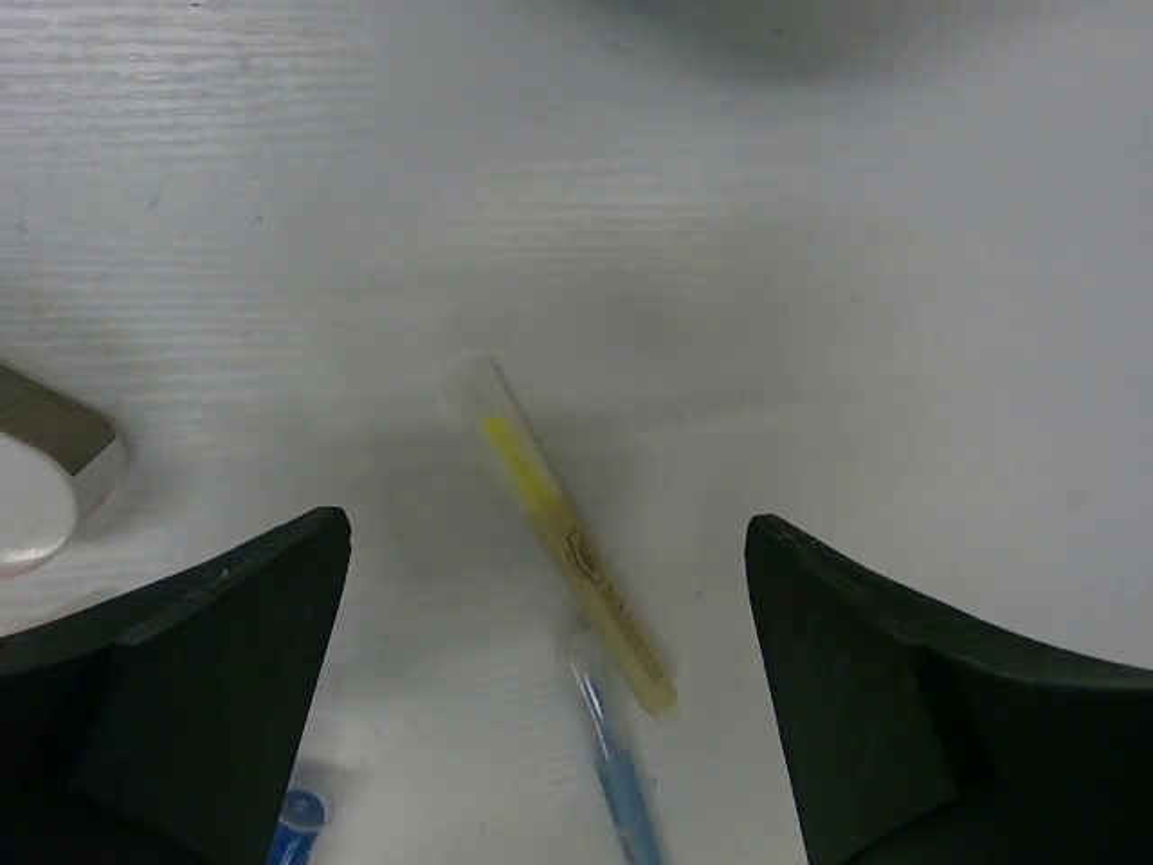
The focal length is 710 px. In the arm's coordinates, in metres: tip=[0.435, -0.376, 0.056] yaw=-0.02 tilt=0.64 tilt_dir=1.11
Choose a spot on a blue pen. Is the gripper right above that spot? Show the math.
Blue pen: pixel (618, 775)
Spot straight below the gripper: (517, 485)
Offset right in the picture ~ 0.028 m
Offset up in the picture ~ -0.095 m
Picture right, in the arm's axes = (cos(yaw), sin(yaw)) = (cos(-0.02), sin(-0.02)) = (1.000, -0.020)
Picture up, in the arm's axes = (-sin(yaw), cos(yaw)) = (0.020, 1.000)
Move = offset right * picture right + offset up * picture up = 0.028 * (1.000, -0.020) + (-0.095) * (0.020, 1.000) = (0.026, -0.096) m
Goal = tip + move = (0.435, -0.376) + (0.026, -0.096) = (0.461, -0.472) m
Length of the move = sqrt(0.026**2 + (-0.096)**2) = 0.099 m
Lined up (within 0.02 m)? 0.099 >= 0.02, so no
